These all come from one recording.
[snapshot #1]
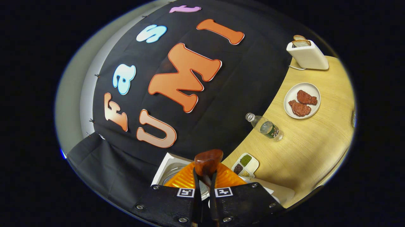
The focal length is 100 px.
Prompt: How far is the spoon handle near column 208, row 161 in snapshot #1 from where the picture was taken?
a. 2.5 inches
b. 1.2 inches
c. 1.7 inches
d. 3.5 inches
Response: d

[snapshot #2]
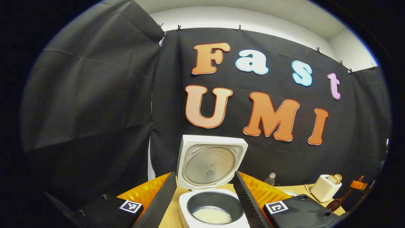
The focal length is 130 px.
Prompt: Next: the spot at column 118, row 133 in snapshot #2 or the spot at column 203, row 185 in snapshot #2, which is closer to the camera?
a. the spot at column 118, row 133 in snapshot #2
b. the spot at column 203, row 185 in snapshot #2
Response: b

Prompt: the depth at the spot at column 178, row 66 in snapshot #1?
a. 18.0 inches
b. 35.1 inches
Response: a

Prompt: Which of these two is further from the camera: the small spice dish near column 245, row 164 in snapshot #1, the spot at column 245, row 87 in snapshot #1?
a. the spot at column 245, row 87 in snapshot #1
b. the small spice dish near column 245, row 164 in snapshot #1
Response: a

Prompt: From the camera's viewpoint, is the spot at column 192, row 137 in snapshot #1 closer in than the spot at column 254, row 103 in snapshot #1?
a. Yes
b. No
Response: b

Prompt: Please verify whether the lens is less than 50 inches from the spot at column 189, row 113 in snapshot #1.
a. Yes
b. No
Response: a

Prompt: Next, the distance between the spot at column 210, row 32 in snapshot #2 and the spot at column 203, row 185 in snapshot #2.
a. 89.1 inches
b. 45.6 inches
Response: b

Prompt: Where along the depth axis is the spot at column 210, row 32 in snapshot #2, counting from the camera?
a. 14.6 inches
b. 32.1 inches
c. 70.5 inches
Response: b

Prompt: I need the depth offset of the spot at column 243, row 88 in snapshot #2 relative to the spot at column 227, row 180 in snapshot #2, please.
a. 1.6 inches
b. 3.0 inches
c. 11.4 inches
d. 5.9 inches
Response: c

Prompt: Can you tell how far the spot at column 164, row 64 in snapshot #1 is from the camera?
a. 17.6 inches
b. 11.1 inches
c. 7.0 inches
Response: a

